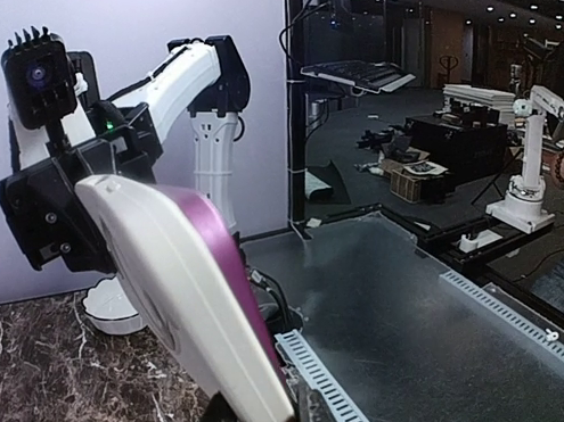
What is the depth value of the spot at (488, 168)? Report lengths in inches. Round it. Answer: 141 inches.
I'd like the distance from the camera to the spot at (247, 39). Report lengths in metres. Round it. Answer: 0.74 metres.
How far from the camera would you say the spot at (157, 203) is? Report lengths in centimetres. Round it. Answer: 7 centimetres.
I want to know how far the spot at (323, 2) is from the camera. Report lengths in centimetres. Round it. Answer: 74 centimetres.
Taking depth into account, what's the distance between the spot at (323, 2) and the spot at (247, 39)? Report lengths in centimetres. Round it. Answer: 18 centimetres.
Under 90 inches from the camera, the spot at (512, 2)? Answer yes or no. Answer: No.
